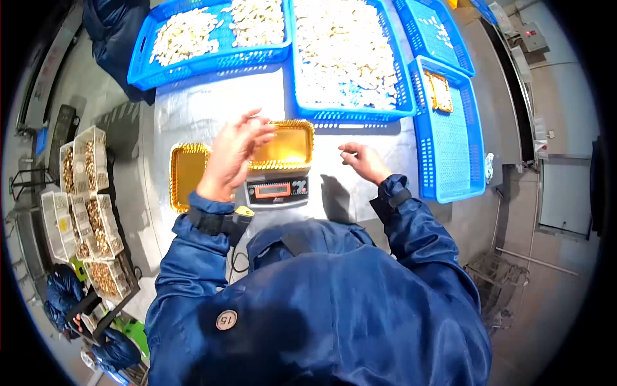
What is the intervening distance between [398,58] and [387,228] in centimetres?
61.4

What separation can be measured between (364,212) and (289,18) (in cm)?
71.4

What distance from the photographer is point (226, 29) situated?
526mm

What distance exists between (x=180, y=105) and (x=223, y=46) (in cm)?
25.7

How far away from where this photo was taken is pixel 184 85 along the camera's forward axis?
1.755 feet

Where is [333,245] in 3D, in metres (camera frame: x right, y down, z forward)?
(0.059, 0.115, 0.372)

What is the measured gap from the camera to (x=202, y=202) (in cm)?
27.3

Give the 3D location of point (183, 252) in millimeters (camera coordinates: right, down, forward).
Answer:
(-196, 108, 267)

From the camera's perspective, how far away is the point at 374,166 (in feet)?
1.381

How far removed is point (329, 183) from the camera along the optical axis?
632 mm

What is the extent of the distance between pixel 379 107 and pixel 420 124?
19.8 cm

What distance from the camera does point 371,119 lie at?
63.4 centimetres

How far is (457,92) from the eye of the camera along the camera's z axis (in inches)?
27.43

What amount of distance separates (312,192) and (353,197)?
143mm

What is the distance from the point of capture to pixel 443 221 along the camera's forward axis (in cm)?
163.3

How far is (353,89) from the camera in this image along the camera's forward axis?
0.621 meters

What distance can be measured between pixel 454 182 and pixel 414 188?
0.269 metres

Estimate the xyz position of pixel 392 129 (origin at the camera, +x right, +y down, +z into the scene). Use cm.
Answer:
(33.4, -21.1, 66.4)
